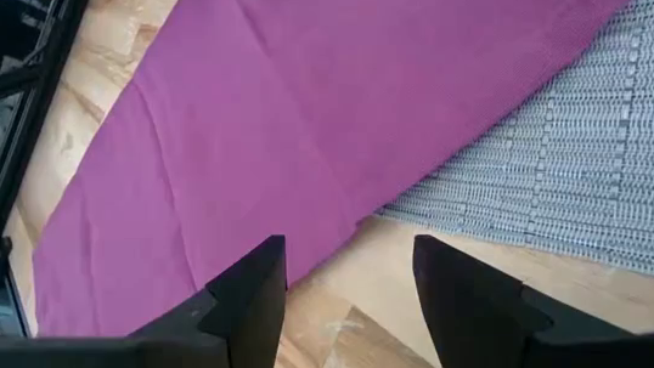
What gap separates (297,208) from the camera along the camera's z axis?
0.189 metres

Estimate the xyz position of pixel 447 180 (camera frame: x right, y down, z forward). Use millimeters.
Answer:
(44, -1, 145)

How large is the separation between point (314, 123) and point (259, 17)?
93mm

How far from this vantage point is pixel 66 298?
0.340 meters

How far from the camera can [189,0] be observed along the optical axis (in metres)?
0.305

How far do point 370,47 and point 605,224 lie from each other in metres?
0.116

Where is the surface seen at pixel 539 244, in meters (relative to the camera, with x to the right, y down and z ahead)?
(0.065, 0.019, 0.122)

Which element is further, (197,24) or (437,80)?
(197,24)

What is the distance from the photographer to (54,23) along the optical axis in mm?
479

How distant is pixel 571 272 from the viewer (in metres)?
0.116

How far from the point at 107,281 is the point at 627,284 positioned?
1.042 ft

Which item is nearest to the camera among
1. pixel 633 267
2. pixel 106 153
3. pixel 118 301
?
pixel 633 267

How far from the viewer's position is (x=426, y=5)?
0.547 ft

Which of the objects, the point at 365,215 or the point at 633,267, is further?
the point at 365,215

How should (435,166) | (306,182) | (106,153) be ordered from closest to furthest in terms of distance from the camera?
1. (435,166)
2. (306,182)
3. (106,153)

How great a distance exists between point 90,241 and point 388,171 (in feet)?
0.954

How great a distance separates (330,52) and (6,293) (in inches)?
19.62

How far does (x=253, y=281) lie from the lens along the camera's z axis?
7.5 cm

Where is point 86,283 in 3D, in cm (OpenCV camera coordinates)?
(-19.9, 8.3, 31.9)

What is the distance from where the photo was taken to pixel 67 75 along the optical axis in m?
0.475

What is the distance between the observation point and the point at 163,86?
300 mm

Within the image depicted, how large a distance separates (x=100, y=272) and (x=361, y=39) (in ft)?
0.887

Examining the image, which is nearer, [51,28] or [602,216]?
[602,216]
